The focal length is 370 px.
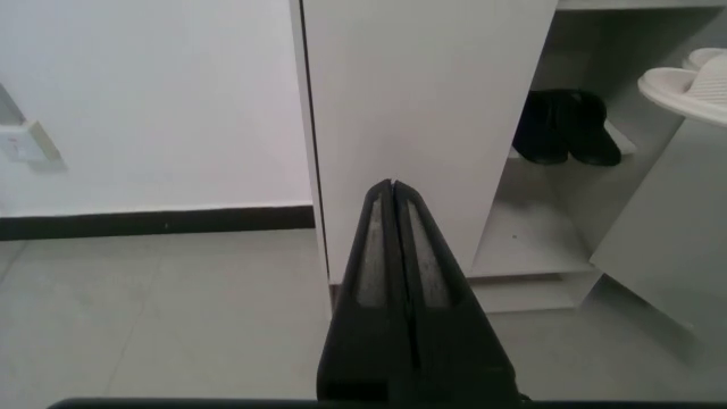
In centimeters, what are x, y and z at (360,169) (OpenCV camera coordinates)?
(-0.4, -4.3, 42.9)

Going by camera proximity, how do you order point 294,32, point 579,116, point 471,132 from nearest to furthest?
point 294,32 → point 471,132 → point 579,116

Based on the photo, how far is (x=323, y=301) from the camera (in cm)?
71.1

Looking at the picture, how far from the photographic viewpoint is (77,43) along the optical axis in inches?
22.22

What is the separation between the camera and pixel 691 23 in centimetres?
44.1

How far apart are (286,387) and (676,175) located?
62.6 centimetres

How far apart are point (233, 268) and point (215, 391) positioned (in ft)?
0.788

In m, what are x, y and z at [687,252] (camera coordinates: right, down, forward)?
(0.423, 0.060, 0.487)

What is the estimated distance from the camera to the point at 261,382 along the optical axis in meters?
0.608

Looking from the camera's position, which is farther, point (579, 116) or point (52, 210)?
point (52, 210)

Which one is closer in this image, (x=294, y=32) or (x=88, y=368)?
(x=294, y=32)

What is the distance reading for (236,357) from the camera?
0.637m

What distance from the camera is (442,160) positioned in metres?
0.434

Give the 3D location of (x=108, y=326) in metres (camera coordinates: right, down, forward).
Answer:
(-0.466, 0.218, 0.678)

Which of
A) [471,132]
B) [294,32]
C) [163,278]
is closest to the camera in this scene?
[294,32]

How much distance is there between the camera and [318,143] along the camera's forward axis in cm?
39.8

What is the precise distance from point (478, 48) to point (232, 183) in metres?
0.555

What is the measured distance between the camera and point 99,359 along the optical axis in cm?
63.4

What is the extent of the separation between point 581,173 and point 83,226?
0.994 meters

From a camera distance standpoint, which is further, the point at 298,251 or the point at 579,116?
the point at 298,251

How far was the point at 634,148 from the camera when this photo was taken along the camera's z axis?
526mm

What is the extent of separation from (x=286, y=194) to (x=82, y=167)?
38.5cm

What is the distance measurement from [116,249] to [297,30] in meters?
0.719
